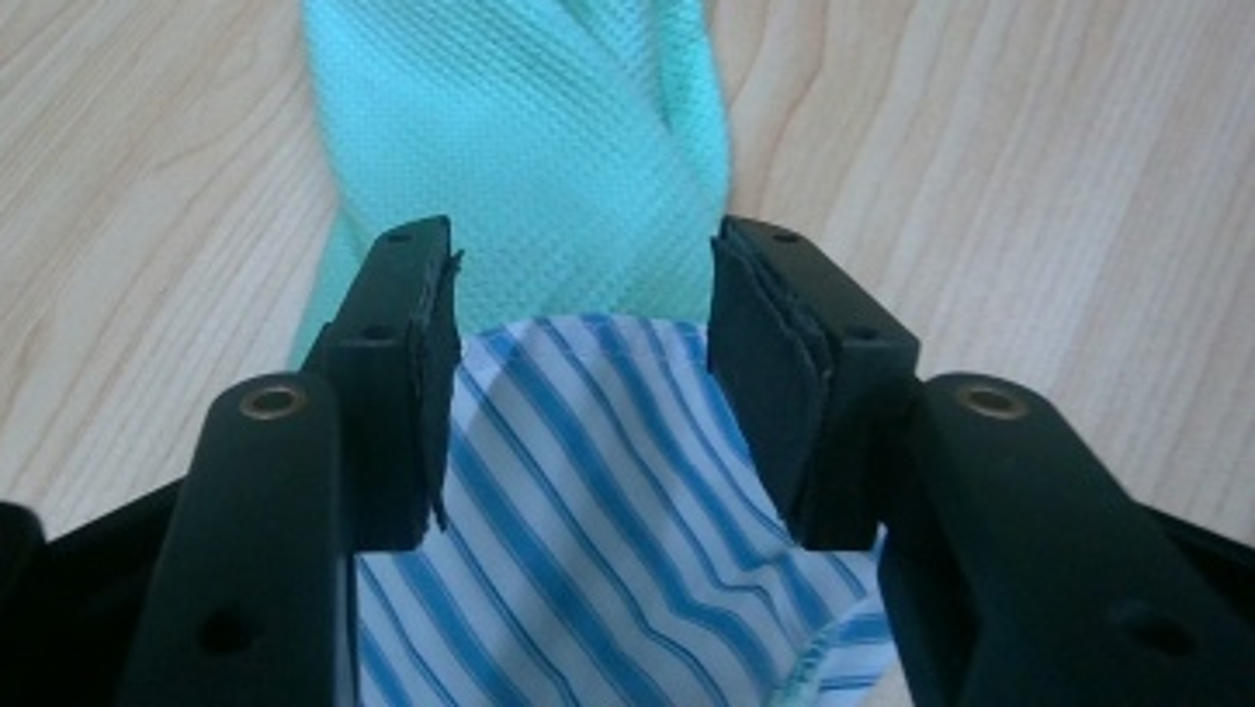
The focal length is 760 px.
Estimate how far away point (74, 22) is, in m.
0.198
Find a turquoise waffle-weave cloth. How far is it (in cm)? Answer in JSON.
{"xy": [521, 109], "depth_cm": 15.2}
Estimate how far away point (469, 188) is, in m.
0.148
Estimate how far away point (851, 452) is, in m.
0.077
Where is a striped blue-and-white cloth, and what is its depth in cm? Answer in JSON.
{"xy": [615, 587], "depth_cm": 11.7}
